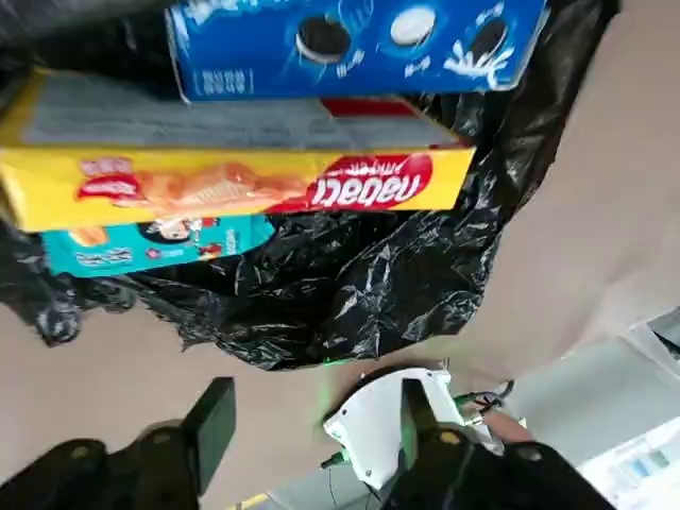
The gripper's vertical error to the yellow packet at pixel x=235, y=176, expressed in its own frame, is 8.2 centimetres up.
Per the wrist feed, pointing the jaws at the teal packet at pixel x=149, y=247 needs a move up.
To line up with the yellow packet at pixel x=235, y=176, the gripper must shift left.
The remaining forward travel before the fingers are even with the teal packet at pixel x=149, y=247 is 8.8 centimetres.
The estimated depth of the yellow packet at pixel x=235, y=176 from the camera is 16.2 centimetres.
Lining my fingers up with the teal packet at pixel x=149, y=247 takes a sideways move of 10.6 centimetres left.
